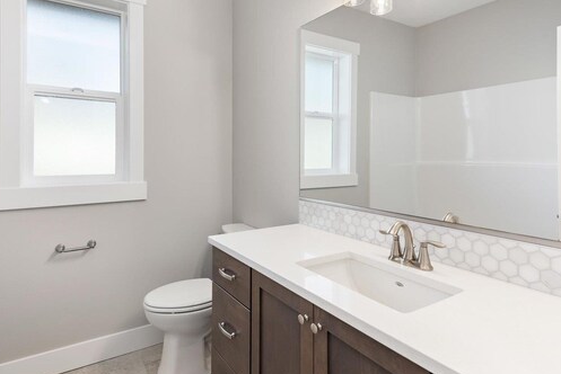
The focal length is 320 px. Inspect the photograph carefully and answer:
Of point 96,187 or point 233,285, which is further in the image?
point 96,187

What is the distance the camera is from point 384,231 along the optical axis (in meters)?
1.26

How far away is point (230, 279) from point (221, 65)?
1668 millimetres

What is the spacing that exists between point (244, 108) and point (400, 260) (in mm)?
1515

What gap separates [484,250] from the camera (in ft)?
3.59

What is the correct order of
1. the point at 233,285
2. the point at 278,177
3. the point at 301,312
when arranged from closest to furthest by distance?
the point at 301,312
the point at 233,285
the point at 278,177

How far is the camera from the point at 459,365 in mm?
634

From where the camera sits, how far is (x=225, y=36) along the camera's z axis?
7.71ft

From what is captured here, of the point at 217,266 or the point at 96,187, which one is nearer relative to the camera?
the point at 217,266

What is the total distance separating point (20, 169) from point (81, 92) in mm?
573

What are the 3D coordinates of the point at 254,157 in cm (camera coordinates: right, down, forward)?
(-18, -21, 219)

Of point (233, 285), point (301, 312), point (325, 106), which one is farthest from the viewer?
point (325, 106)

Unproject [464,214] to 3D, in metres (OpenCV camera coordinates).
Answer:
(0.62, 0.09, 1.16)

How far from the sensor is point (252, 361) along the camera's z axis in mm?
1201

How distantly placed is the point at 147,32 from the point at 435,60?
5.66ft

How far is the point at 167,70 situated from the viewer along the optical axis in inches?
82.7

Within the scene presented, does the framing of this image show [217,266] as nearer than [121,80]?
Yes

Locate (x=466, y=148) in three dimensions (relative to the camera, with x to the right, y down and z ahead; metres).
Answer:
(0.63, -0.14, 1.16)

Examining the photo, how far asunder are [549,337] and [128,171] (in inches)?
80.9

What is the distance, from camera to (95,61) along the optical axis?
6.44 feet

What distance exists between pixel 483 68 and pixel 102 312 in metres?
2.30

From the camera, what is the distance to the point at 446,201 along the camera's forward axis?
122cm

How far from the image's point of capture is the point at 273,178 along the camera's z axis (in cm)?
202
